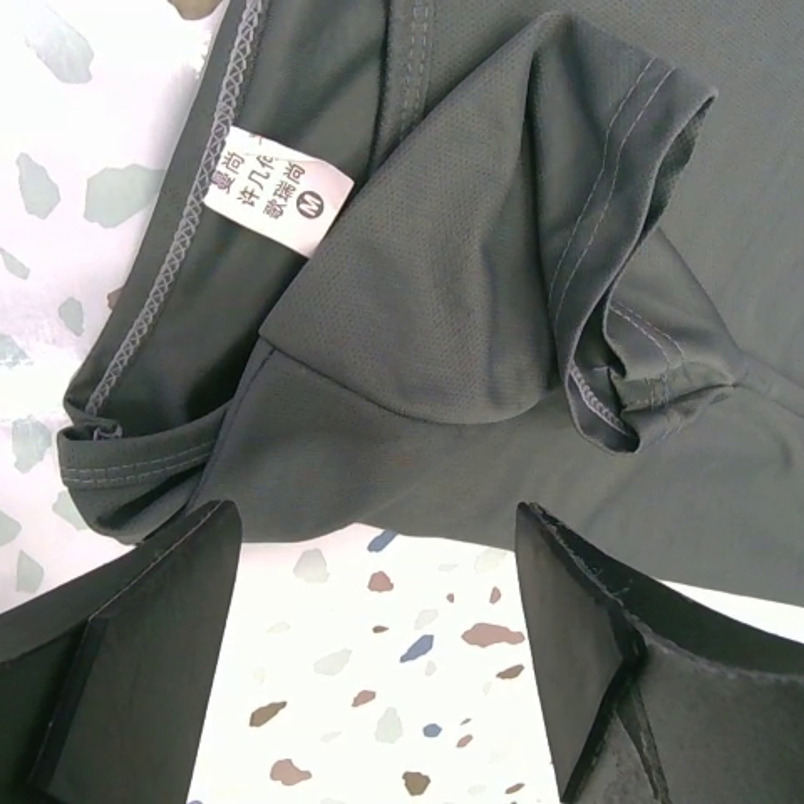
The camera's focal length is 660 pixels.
Question: Which side of the fingers is the grey fabric near x=525, y=218 on, and how far over? Tell me briefly.
Answer: Maybe 0.041 m to the right.

Question: How much more must the gripper move forward for its fingers to be level with the grey fabric near x=525, y=218? Tell me briefly.
Answer: Approximately 0.084 m.

